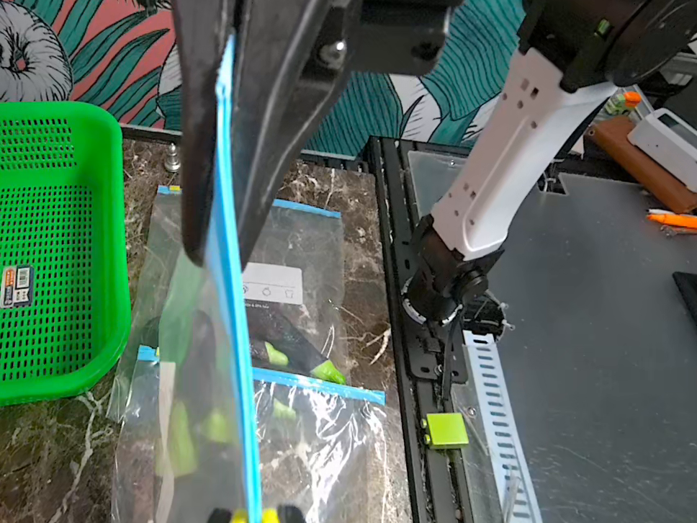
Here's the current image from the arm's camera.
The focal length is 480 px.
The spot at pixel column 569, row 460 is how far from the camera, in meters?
It's 0.589 m away.

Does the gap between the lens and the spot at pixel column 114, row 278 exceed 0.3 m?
Yes.

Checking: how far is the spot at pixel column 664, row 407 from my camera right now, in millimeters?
667 mm.

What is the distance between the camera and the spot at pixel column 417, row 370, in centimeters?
Roughly 59.1 cm.

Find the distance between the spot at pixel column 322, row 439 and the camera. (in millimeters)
Approximately 509 mm.

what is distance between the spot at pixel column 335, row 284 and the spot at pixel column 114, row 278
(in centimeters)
Close to 27.4 cm.

